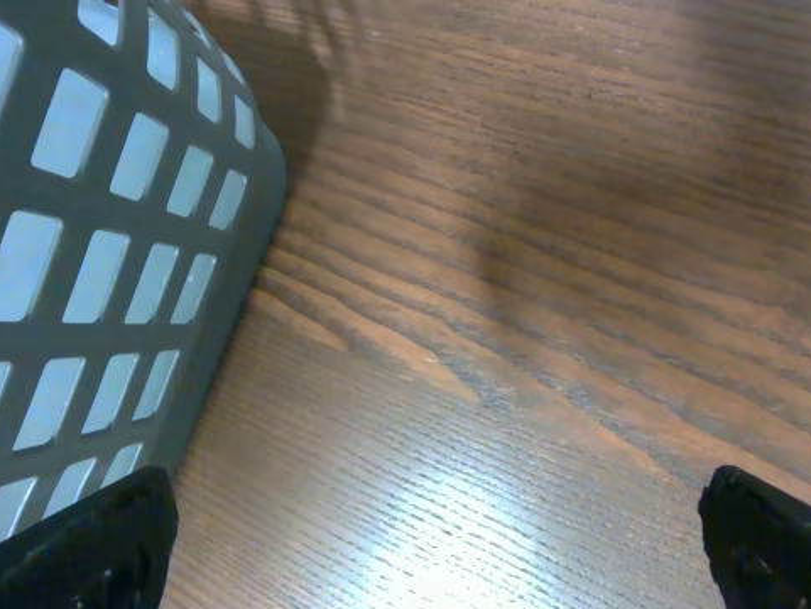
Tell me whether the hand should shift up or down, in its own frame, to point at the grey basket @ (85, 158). Up
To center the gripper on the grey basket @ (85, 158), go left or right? Left
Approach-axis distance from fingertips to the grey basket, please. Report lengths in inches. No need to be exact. Approx. 2 inches
